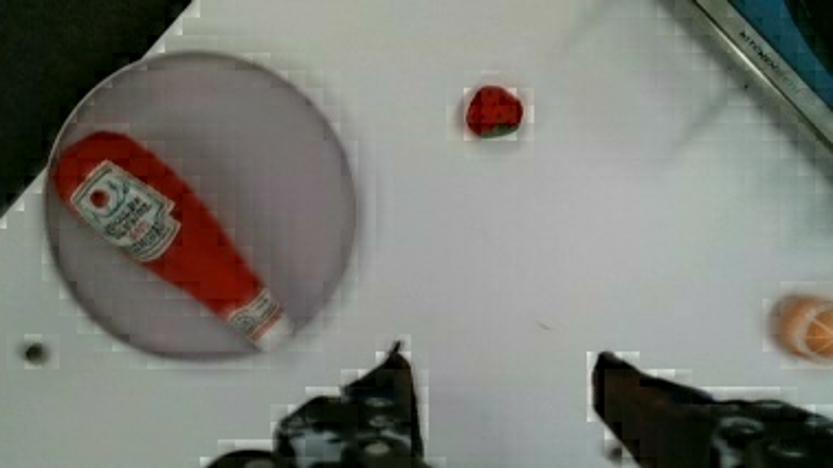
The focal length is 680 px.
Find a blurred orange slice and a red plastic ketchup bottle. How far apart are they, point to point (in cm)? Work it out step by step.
Blurred orange slice: at (805, 326), depth ≈ 56.4 cm
Red plastic ketchup bottle: at (165, 236), depth ≈ 48.7 cm
Offset in the image plane ≈ 51.2 cm
Depth offset = 56.4 - 48.7 = 7.7 cm
Distance = sqrt(offset in the image plane^2 + depth offset^2) = sqrt(51.2^2 + 7.7^2) = 51.8 cm
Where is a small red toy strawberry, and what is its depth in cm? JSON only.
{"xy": [493, 110], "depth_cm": 55.2}
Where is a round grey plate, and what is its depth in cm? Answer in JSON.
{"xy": [308, 165], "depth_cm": 53.3}
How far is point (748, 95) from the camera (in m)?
0.564
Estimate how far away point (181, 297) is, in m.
0.533
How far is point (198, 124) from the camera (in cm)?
52.5
